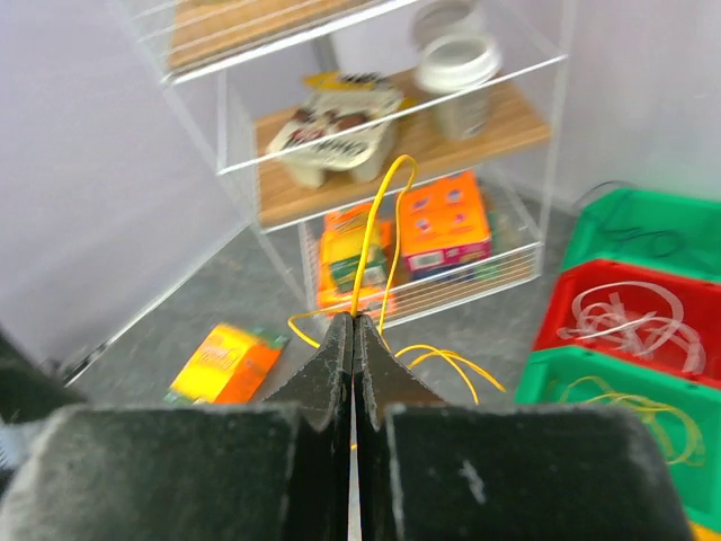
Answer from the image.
1. The point at (109, 280) and the point at (682, 258): which is further from the camera?
A: the point at (109, 280) B: the point at (682, 258)
A
2. Does the point at (394, 381) lie farther from the camera than the point at (217, 218)?
A: Yes B: No
B
3. What's the camera depth reading for the point at (710, 347)?
A: 0.48 m B: 0.80 m
A
4. How far is the point at (217, 218) located from the point at (614, 352)?
A: 0.28 m B: 0.69 m C: 1.08 m D: 0.44 m
B
5. Work out how far the point at (214, 120) is from the camera's viewpoint.
A: 1.24 m B: 0.75 m
B
